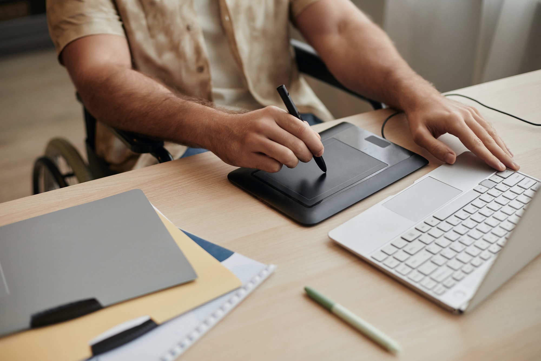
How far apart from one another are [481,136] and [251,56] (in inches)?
25.8

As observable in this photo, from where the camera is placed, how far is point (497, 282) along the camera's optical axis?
1.42 feet

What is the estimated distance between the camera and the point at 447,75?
1.45 metres

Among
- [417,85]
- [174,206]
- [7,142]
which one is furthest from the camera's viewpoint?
[7,142]

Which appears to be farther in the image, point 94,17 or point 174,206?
point 94,17

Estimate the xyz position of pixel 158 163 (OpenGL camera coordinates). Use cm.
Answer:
(-20, 3, -73)

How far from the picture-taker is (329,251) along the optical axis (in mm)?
509

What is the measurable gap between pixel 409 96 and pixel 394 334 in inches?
19.7

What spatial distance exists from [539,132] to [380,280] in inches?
18.3

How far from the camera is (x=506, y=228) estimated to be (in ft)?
1.65

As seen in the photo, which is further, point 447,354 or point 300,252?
point 300,252

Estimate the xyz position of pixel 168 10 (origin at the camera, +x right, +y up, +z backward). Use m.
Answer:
(-0.24, 0.40, -0.99)

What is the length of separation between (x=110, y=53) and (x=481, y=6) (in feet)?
3.59

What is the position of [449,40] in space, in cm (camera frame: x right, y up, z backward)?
(60, 47, -140)

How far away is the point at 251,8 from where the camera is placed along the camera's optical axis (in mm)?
1070

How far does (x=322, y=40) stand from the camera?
1089mm

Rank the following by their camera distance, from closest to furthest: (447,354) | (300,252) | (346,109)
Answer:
(447,354)
(300,252)
(346,109)

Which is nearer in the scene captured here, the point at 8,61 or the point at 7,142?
the point at 7,142

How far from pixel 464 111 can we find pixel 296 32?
1.81m

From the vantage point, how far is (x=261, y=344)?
1.32ft

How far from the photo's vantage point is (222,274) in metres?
0.47

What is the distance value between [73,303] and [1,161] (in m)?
2.19

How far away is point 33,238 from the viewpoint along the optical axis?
52 centimetres
